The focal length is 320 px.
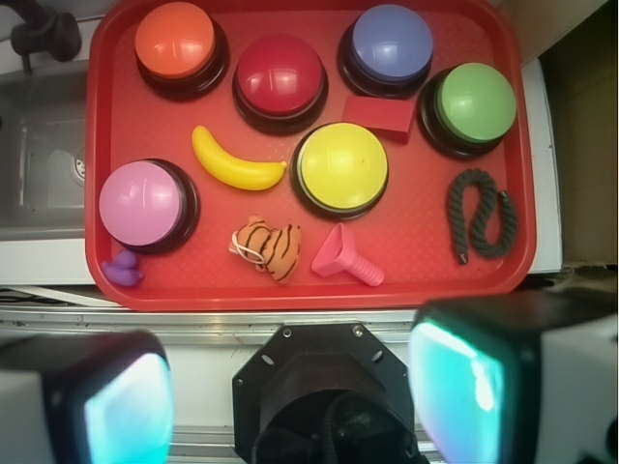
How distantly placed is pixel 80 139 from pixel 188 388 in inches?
10.36

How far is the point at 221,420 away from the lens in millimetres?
279

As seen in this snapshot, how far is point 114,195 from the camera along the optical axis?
0.836 feet

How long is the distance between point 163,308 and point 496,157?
1.100 feet

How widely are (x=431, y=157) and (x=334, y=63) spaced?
0.126m

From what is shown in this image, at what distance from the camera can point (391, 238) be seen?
286 millimetres

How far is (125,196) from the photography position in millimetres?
254

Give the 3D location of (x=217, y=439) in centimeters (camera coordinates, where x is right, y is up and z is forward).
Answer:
(-6.9, -18.2, 27.7)

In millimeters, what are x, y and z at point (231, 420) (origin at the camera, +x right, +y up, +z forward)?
(-56, -165, 279)

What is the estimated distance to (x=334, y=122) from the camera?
28.9 cm

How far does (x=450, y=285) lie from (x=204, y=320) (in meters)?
0.219

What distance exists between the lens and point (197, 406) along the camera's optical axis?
0.279 metres

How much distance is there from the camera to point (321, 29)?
0.963ft

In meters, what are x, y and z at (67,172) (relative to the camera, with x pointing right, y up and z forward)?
(-0.228, 0.065, 0.307)

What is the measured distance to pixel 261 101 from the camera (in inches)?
10.26

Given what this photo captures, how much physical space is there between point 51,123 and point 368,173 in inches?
12.64

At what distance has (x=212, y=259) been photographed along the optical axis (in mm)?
286

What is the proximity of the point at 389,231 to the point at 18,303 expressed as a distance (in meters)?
0.363
